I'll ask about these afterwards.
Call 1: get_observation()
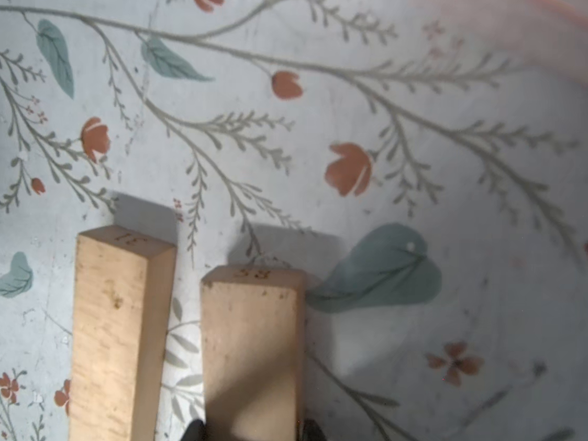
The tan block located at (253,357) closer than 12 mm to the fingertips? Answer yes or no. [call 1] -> No
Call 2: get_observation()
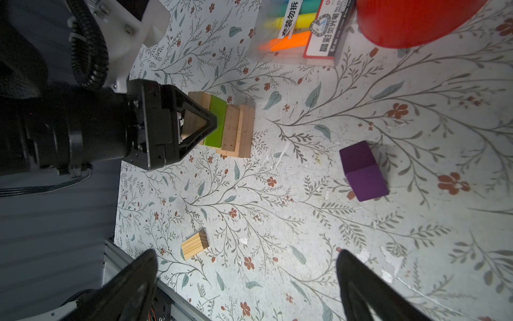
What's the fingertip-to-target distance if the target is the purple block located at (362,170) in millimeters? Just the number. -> 143
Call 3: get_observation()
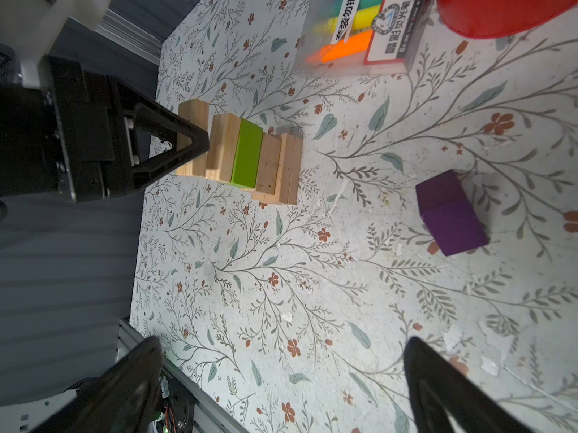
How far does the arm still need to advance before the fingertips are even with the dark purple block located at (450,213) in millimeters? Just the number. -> 85
